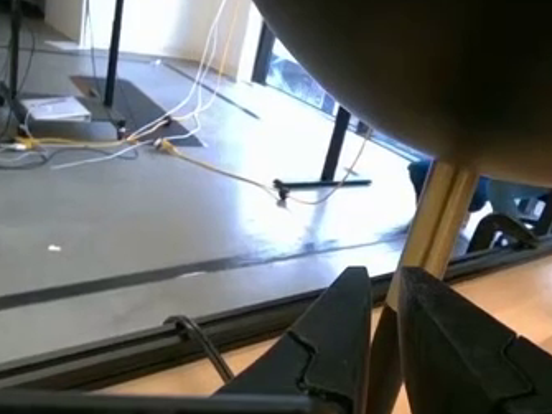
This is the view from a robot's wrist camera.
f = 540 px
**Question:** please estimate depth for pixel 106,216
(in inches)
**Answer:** 94.9

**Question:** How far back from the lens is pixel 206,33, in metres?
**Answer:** 5.040

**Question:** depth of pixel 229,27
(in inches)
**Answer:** 197.4

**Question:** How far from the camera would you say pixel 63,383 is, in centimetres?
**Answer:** 29.8

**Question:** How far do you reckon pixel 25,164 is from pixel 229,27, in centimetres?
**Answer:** 283.7

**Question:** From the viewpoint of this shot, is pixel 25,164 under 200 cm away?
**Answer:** no

